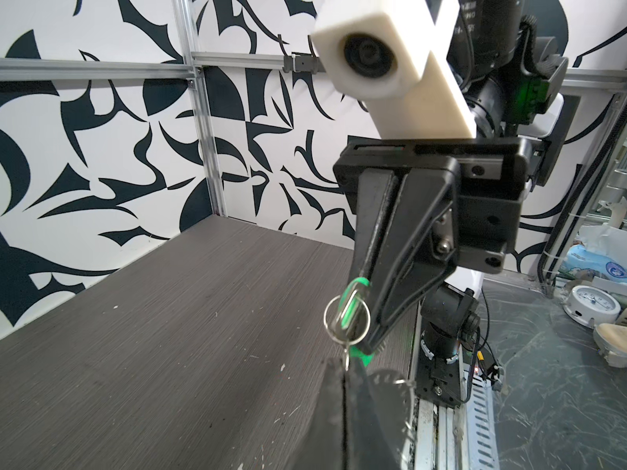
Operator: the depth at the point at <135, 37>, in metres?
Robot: 0.656 metres, roughly.
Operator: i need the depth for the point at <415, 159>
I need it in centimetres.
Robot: I'd estimate 12.7 centimetres.
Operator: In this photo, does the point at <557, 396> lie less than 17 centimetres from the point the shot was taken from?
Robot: no
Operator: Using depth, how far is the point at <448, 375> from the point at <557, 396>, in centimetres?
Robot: roughly 17.8 centimetres
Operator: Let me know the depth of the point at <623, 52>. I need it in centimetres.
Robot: 40.4 centimetres.
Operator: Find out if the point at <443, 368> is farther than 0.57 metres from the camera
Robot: no
